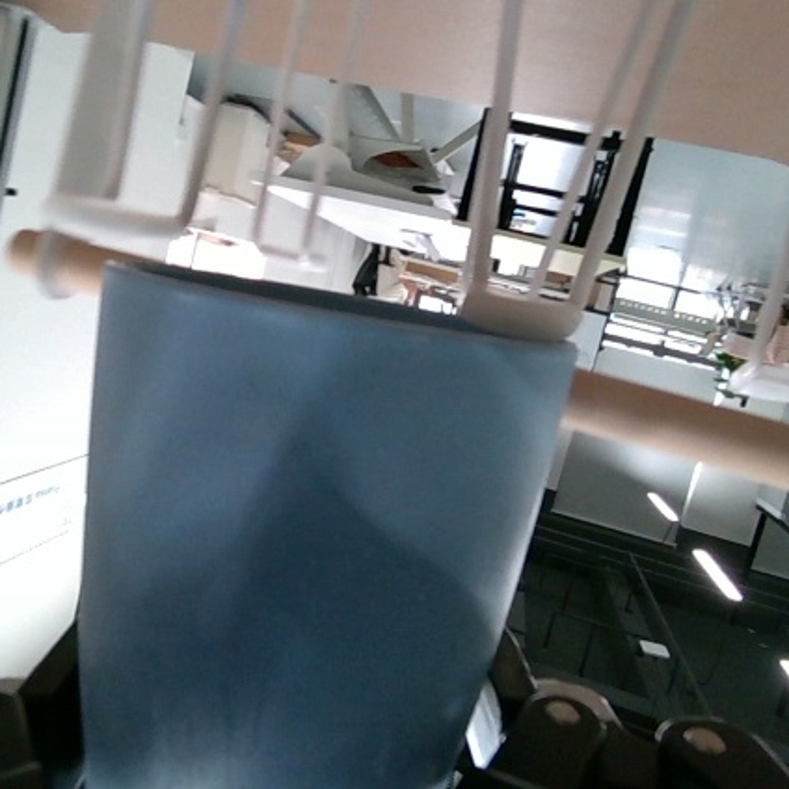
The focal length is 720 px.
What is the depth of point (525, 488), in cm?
9.8
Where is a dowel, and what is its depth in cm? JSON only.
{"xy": [745, 438], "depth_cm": 14.6}
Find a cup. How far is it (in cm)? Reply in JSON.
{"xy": [315, 546], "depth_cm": 8.9}
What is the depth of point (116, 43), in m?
0.138
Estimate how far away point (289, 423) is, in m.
0.086
